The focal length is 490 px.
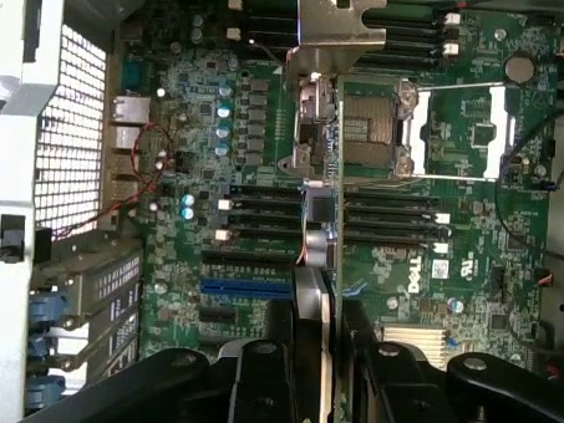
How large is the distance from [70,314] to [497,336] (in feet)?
0.920

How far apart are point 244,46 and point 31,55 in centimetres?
15.9

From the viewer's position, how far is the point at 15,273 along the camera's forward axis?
0.196 m

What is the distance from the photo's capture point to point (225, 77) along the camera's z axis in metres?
0.337

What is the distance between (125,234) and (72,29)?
0.468ft

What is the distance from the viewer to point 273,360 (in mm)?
107

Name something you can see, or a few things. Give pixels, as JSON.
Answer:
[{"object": "gpu", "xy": [328, 118]}]

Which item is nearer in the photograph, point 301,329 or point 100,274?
point 301,329

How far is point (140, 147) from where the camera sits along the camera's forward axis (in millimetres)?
324

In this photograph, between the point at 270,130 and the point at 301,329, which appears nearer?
the point at 301,329

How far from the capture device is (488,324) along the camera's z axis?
0.348m

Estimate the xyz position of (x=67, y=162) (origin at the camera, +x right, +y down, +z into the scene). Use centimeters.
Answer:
(-10.9, -2.5, 24.6)

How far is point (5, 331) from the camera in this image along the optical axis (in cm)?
19.6

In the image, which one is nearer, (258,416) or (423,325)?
(258,416)

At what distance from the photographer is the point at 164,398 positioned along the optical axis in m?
0.095

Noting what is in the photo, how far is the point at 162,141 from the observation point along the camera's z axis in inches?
13.38

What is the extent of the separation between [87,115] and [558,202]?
323 millimetres

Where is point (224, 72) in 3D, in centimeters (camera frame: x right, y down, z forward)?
(-4.0, -9.7, 33.7)
